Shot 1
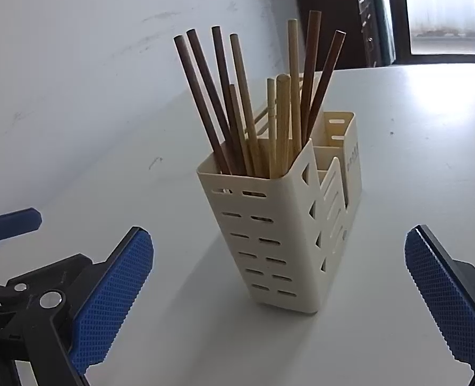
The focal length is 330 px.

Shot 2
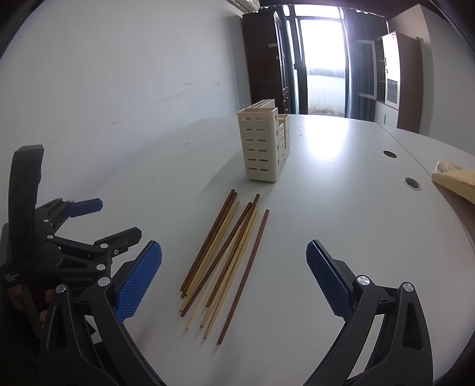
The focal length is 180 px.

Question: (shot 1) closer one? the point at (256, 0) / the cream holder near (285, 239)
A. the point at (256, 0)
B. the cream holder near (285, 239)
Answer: B

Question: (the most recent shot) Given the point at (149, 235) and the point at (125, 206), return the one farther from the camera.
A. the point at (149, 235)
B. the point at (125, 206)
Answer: B

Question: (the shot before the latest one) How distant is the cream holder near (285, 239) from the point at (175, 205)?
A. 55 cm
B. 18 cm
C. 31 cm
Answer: C

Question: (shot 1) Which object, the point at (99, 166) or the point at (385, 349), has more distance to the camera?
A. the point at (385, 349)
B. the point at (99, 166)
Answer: B

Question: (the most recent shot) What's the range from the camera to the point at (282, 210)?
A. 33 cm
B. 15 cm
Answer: A

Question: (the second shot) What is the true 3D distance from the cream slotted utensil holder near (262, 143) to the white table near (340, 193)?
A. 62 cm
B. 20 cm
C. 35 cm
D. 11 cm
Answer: B

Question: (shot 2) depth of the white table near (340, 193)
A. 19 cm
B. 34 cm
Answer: B

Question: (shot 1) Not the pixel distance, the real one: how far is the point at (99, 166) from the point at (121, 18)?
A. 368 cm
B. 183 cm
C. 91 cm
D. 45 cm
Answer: D

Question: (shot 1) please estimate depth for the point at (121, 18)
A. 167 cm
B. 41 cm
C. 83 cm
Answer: C

